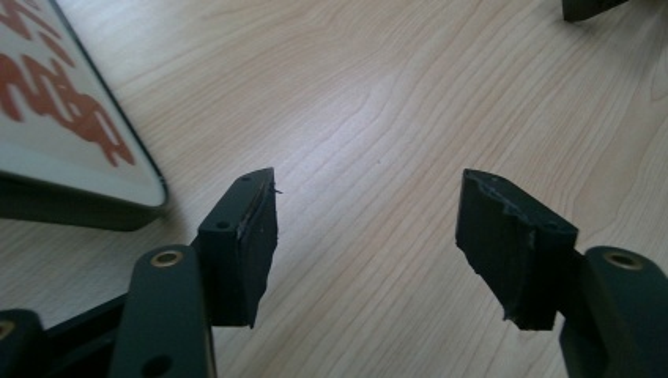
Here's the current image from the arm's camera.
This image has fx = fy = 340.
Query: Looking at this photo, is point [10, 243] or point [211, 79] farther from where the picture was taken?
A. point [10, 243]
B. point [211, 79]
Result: B
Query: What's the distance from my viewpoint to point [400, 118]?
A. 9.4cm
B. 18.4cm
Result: B
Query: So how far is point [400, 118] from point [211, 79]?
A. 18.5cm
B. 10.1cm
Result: B
